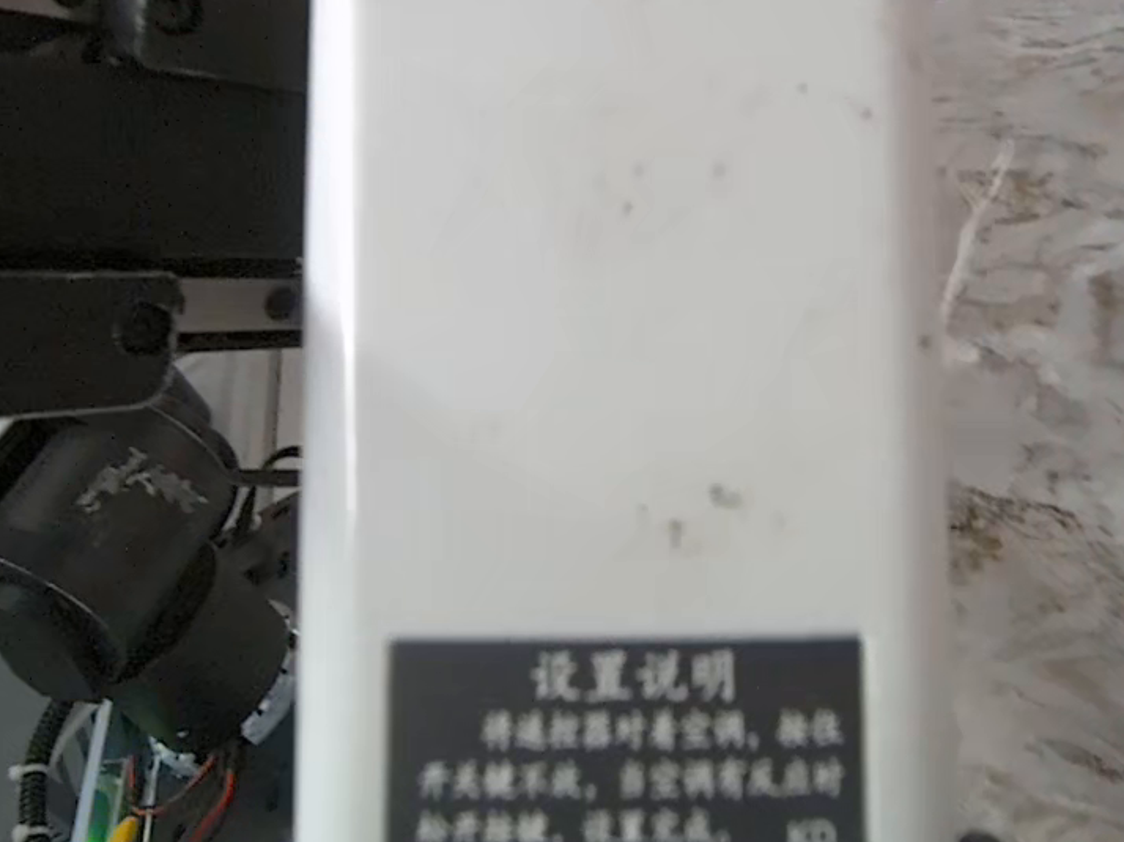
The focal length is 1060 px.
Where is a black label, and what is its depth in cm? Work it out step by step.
Pixel: (576, 757)
Opposite edges: (388, 761), (862, 758)
Size in the image = √((862 − 388)² + (761 − 758)²) = 474 px
Physical size ≈ 3.6 cm
Distance = focal length × physical size ÷ size in the image = 1060 × 3.6 ÷ 474 = 8.1 cm
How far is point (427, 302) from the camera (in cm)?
8.3
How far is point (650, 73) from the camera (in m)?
0.09
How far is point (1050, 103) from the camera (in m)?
0.53
